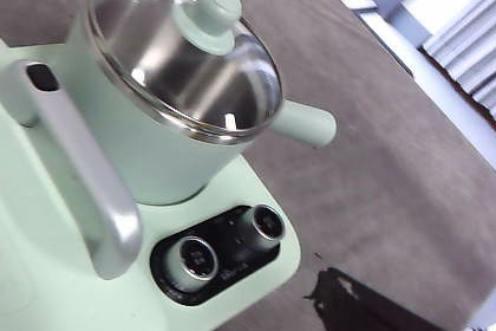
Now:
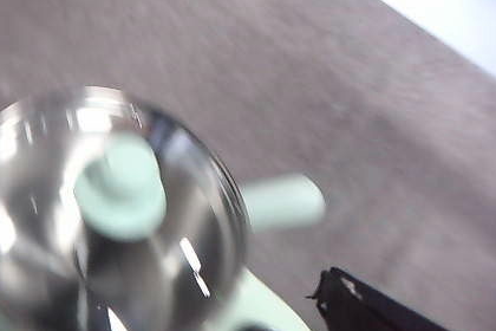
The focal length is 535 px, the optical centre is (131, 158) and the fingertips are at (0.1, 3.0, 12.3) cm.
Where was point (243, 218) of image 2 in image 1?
[279, 93]
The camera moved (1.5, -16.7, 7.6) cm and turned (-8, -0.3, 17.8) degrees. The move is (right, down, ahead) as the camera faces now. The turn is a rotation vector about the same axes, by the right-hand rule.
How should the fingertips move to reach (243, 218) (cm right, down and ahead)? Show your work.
Match in image 1: (279, 93)
Lens distortion: small
With the camera's turn undone = (279, 93) rotated by (8, 0.3, -17.8) degrees = (247, -28)
Shift in y = -28 - 218 = -246 px
Pixels from centre = -28 - 158 = -186 px
Depth = (focal length * move down - pixels from centre * move ahead) / shift = (535 * (-16.7) - (-186) * 7.6) / (-246) = (-8934.5 - (-1413.6)) / (-246) = -7520.9 / (-246) = 30.6 cm
Right of the camera = (x - centre x) * depth / focal length = (243 - 131) * 30.6 / 535 = 6.4 cm
Down from the camera = (y - centre y) * depth / focal length = (218 - 158) * 30.6 / 535 = 3.4 cm
From the fingertips = (right, down, depth) - fingertips = (6.4, 3.4, 30.6) - (0.1, 3.0, 12.3) = (6.3, 0.4, 18.3) cm
Is that point where the fingertips would close? no
